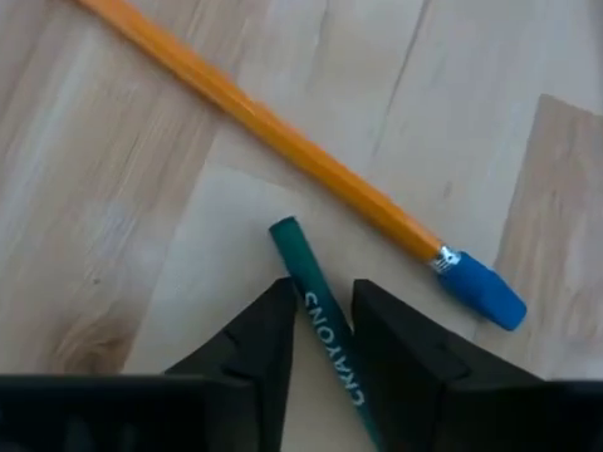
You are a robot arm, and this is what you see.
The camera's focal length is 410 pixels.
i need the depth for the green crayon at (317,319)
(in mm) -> 94mm
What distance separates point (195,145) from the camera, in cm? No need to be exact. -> 9cm
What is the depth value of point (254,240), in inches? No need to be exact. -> 4in
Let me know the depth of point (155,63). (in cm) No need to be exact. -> 9cm
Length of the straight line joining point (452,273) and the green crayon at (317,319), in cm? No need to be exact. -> 3cm
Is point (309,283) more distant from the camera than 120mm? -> nope
